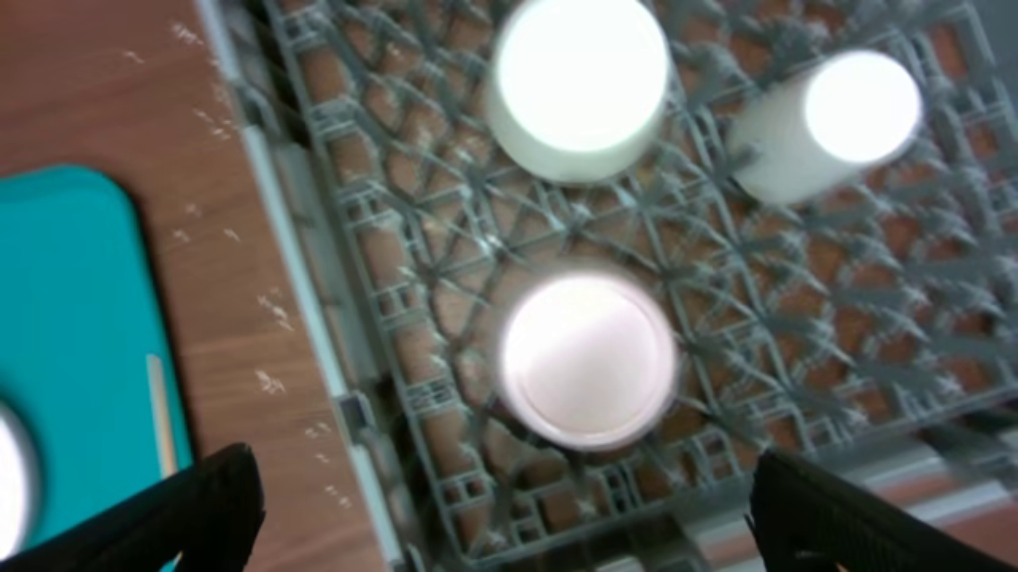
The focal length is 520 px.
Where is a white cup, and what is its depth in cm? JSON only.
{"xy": [835, 119], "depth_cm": 25.5}
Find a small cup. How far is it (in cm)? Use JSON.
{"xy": [581, 62], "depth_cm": 28.4}
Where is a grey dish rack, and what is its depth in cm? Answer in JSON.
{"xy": [839, 299], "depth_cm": 35.1}
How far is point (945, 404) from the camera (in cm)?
34.8
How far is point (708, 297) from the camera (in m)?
0.363
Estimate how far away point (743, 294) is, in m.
0.362
